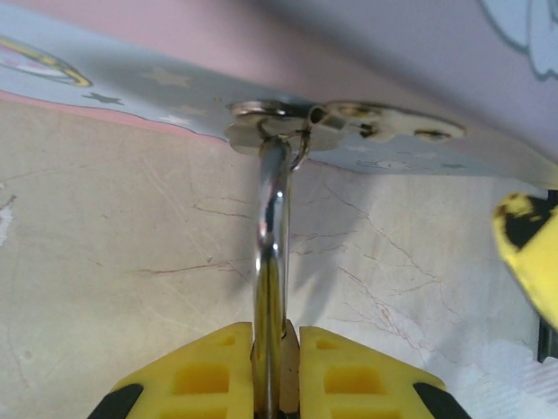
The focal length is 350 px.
> Estimate how far from the lens the surface at column 87, row 143 is. I need it in inches. Just the number.
3.1
> does the surface at column 292, row 357 sit further than 1 in away from the lens
Yes or no?
yes
> How much distance separates the camera from the surface at column 296, row 227? I need it in inches. Just the number.
4.8
